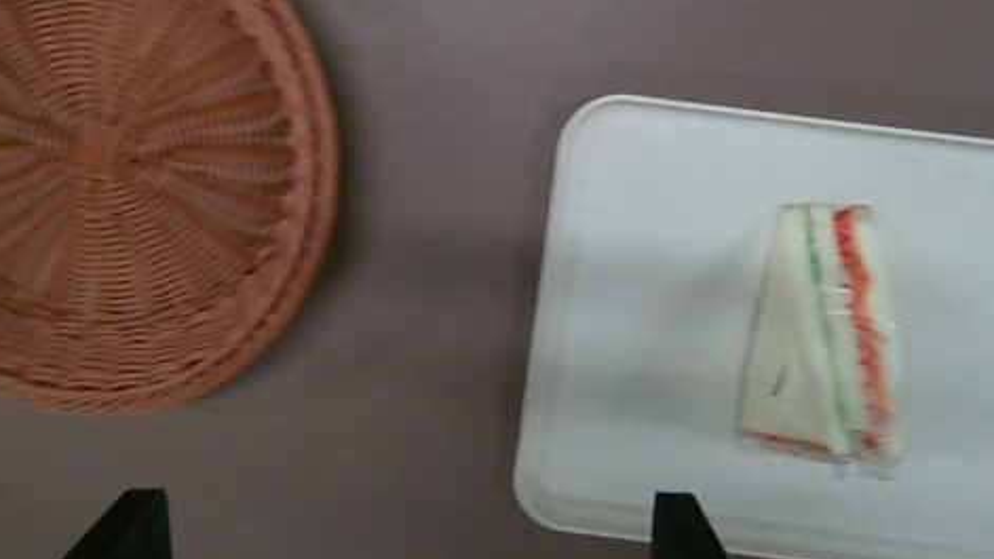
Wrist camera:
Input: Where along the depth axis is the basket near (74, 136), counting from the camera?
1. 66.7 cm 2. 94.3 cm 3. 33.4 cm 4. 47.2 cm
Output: 4
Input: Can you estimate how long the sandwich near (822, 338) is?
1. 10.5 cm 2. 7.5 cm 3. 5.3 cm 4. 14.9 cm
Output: 4
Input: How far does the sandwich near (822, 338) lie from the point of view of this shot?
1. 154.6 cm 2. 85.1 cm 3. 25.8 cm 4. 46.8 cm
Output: 4
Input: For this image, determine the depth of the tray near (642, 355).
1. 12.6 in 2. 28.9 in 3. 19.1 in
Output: 3
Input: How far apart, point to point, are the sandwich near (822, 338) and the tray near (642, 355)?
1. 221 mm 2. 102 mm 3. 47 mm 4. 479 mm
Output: 2
